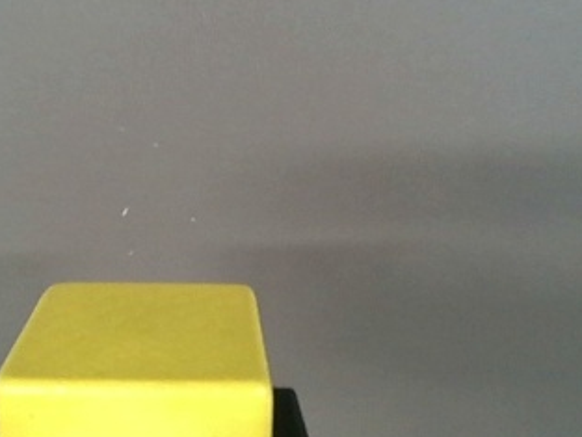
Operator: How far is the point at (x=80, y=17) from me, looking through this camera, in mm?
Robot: 276mm
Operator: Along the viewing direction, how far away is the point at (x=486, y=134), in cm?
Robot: 30.8cm
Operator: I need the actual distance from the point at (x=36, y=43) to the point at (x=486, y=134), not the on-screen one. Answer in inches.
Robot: 7.4in
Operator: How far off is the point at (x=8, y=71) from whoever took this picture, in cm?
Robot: 27.7cm
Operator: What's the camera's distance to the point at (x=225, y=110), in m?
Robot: 0.292m
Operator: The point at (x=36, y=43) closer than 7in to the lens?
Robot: no
